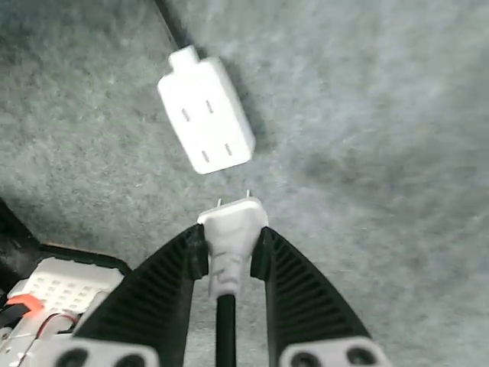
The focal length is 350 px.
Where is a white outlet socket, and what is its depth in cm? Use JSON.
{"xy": [205, 115], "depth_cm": 15.8}
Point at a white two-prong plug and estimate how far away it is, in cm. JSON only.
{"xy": [231, 220], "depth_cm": 13.1}
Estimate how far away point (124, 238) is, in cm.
23.1
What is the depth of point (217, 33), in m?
0.16
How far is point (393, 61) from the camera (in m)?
0.16
